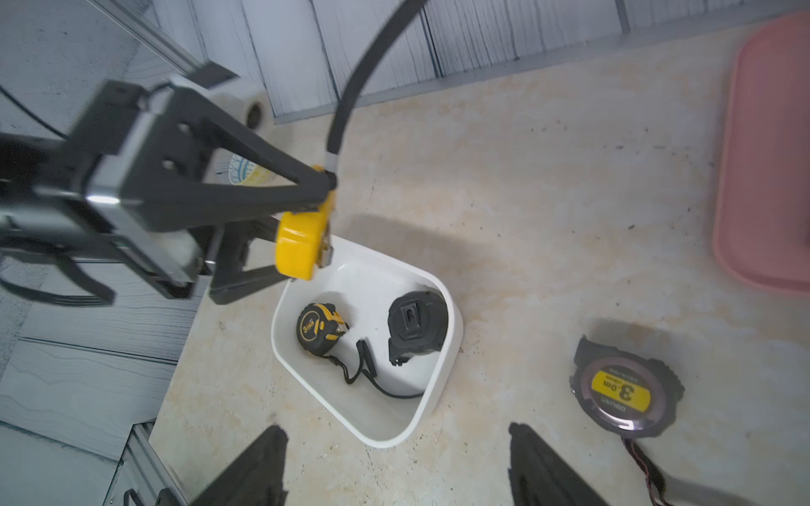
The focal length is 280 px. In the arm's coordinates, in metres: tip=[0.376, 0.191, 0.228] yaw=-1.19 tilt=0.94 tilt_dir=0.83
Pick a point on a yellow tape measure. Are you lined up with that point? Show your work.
Yellow tape measure: at (298, 245)
Going straight down, the gripper lands at: (517, 400)
Gap right in the picture ≈ -0.053 m
Gap up in the picture ≈ 0.072 m
Picture right, in the arm's axes = (cos(yaw), sin(yaw)) = (cos(-1.19), sin(-1.19)) = (0.372, -0.928)
Picture up, in the arm's axes = (-sin(yaw), cos(yaw)) = (0.928, 0.372)
Move = gap right × picture right + gap up × picture up = -0.053 × (0.372, -0.928) + 0.072 × (0.928, 0.372) = (0.047, 0.076) m
Goal = tip + move = (0.376, 0.191) + (0.047, 0.076) = (0.423, 0.267) m
Length of the move = √(0.047² + 0.076²) = 0.089 m
Lined up (within 0.02 m)? 0.089 ≥ 0.02, so no
